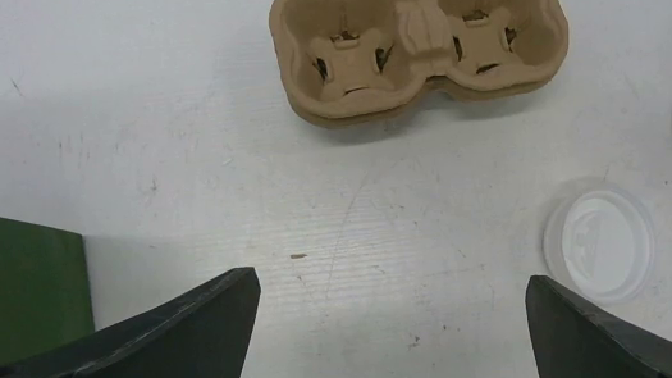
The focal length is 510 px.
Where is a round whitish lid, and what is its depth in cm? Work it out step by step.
Position in the image: (598, 238)
Opposite edges: (554, 214), (649, 270)
Size in pixels = √((649 − 554)² + (270 − 214)²) = 110 px
Real size ≈ 8.8 cm
Depth = focal length × real size ÷ size in pixels = 510 × 8.8 ÷ 110 = 40.8 cm
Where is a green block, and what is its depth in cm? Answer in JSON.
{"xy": [46, 314], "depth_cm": 30.8}
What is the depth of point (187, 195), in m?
0.39
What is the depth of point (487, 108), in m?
0.43
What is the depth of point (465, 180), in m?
0.42
